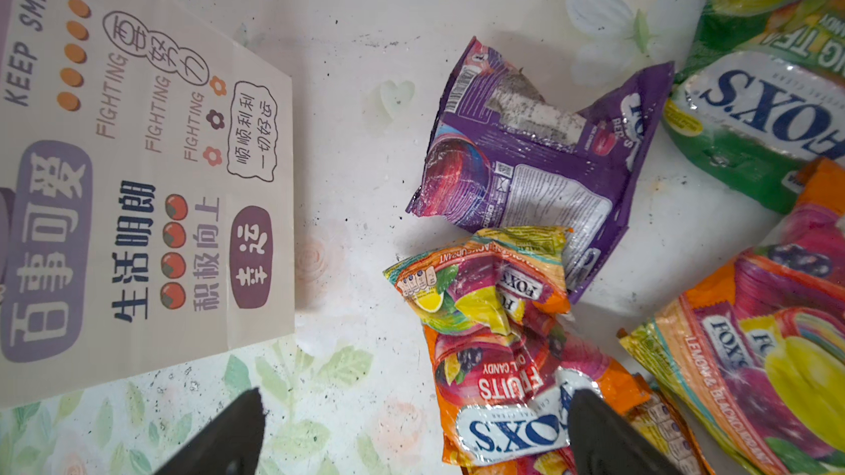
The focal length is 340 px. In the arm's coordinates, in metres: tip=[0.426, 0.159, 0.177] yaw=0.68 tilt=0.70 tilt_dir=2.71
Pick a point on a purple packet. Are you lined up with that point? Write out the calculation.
Purple packet: pixel (524, 163)
Spot straight below the gripper: (483, 330)
Error right in the picture ≈ 0.030 m
Error up in the picture ≈ 0.097 m
Picture right, in the arm's axes = (cos(yaw), sin(yaw)) = (cos(0.68), sin(0.68)) = (0.778, 0.629)
Picture up, in the arm's axes = (-sin(yaw), cos(yaw)) = (-0.629, 0.778)
Move = error right × picture right + error up × picture up = 0.030 × (0.778, 0.629) + 0.097 × (-0.629, 0.778) = (-0.038, 0.094) m
Target = tip + move = (0.426, 0.159) + (-0.038, 0.094) = (0.388, 0.253) m
Distance to move = √((-0.038)² + 0.094²) = 0.101 m
Lined up (within 0.02 m)? 0.101 ≥ 0.02, so no
